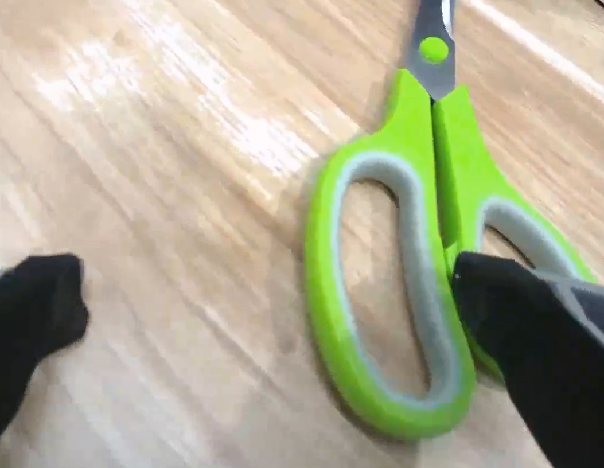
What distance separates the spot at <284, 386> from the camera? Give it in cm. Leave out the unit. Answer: 12.5
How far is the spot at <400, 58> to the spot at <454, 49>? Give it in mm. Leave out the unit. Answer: 18
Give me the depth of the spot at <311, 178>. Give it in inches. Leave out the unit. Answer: 6.0
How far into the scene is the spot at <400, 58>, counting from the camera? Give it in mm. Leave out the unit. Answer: 185
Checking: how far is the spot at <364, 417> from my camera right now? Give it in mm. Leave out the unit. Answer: 119
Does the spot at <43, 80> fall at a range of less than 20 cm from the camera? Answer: Yes.
